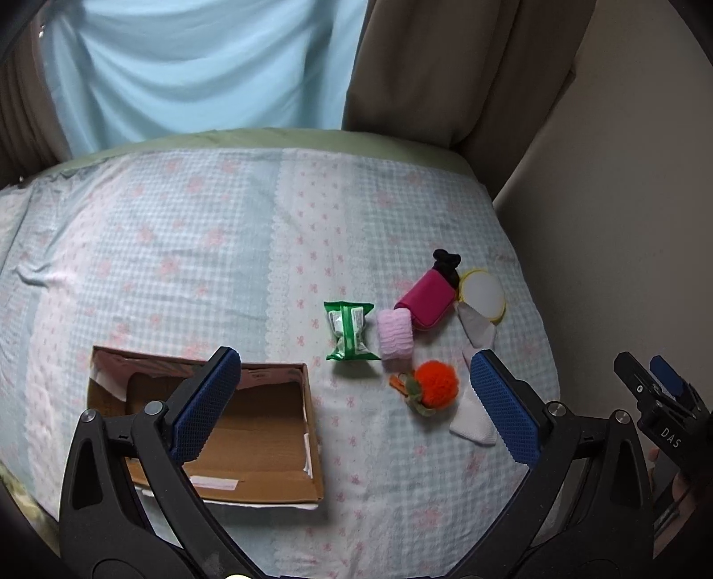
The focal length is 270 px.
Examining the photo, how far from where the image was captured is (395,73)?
55.9 cm

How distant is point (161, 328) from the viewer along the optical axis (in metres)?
0.363

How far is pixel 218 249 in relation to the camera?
452 mm

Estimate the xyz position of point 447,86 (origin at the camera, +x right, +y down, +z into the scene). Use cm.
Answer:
(23.1, -47.8, 56.0)

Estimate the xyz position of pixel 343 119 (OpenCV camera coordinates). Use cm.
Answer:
(-4.0, -45.4, 72.5)

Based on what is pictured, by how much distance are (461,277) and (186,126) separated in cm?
103.8

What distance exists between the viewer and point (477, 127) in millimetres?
678

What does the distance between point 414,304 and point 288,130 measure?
0.569 meters

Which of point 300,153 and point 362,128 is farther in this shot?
point 362,128

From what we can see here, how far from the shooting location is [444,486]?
0.311 meters

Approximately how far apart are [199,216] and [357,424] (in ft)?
1.566

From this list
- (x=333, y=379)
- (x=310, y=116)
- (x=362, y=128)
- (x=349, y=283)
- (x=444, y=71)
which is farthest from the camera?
(x=310, y=116)

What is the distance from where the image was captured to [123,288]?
373 mm

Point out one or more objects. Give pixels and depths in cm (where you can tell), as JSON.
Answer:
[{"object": "orange pompom", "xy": [437, 383], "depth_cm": 34.7}, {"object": "black scrunchie", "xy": [446, 261], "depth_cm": 47.9}, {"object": "magenta pouch", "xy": [426, 303], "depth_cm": 42.8}, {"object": "blue sheet", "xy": [201, 58]}, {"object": "pink rolled cloth", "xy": [393, 334], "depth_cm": 38.8}, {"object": "open cardboard box", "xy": [259, 446], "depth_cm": 31.0}]

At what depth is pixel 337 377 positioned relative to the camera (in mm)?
386

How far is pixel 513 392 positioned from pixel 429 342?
0.373m

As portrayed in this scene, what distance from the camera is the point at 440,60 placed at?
50.1 cm
